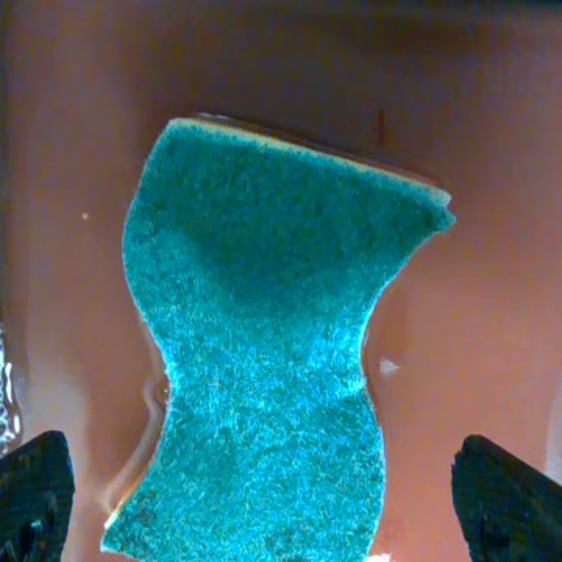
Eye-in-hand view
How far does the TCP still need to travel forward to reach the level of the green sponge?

Roughly 3.5 centimetres.

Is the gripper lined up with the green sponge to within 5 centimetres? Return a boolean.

True

